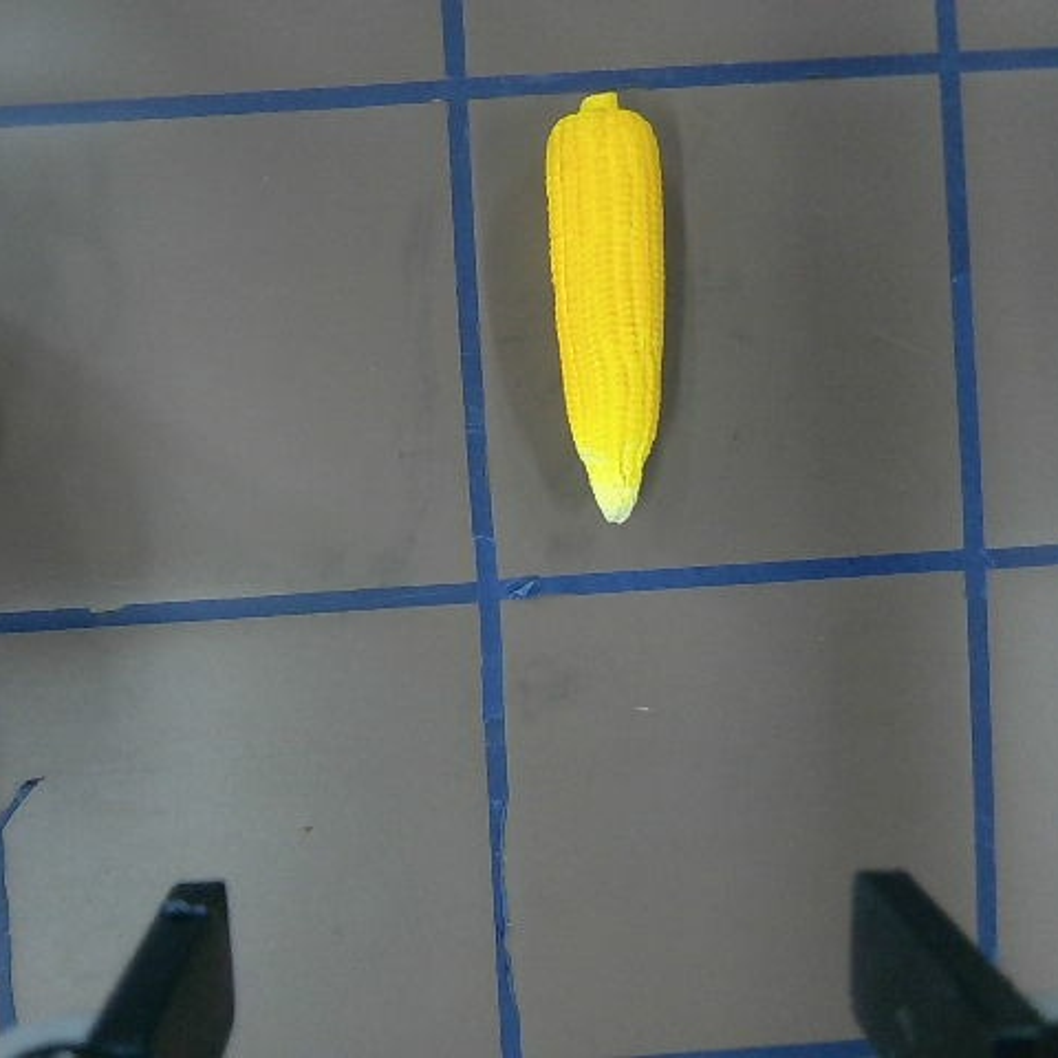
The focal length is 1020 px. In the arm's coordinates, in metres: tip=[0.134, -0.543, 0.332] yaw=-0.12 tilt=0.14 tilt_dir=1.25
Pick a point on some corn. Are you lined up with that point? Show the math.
Corn: at (602, 153)
Where the gripper would land: (472, 672)
Offset right in the picture: about 0.060 m
Offset up in the picture: about 0.228 m
Picture right, in the arm's axes = (cos(yaw), sin(yaw)) = (cos(-0.12), sin(-0.12)) = (0.993, -0.120)
Picture up, in the arm's axes = (-sin(yaw), cos(yaw)) = (0.120, 0.993)
Move = offset right * picture right + offset up * picture up = 0.060 * (0.993, -0.120) + 0.228 * (0.120, 0.993) = (0.087, 0.219) m
Goal = tip + move = (0.134, -0.543) + (0.087, 0.219) = (0.221, -0.324) m
Distance to move = sqrt(0.087^2 + 0.219^2) = 0.236 m
Lined up (within 0.02 m)? 0.236 >= 0.02, so no
